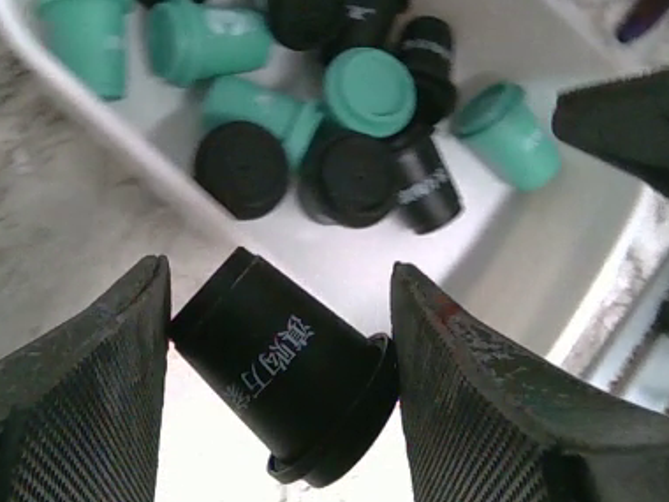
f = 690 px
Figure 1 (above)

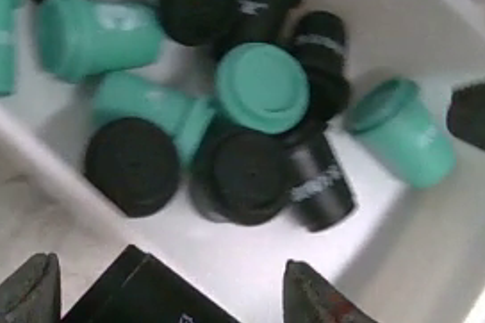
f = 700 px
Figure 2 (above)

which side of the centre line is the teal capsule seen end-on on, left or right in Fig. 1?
right

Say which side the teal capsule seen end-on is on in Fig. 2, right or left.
right

